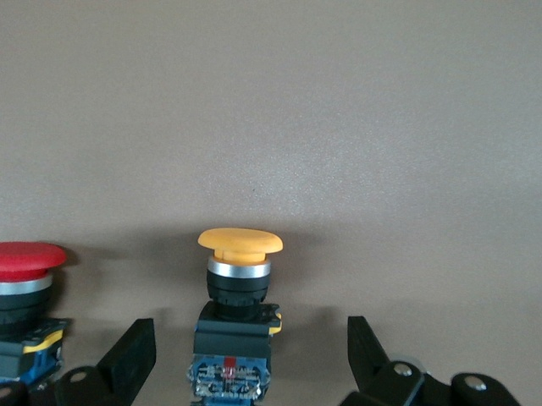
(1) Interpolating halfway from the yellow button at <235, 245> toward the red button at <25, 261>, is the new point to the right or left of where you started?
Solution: left
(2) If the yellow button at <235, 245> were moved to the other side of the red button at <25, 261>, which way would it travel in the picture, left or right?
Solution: left
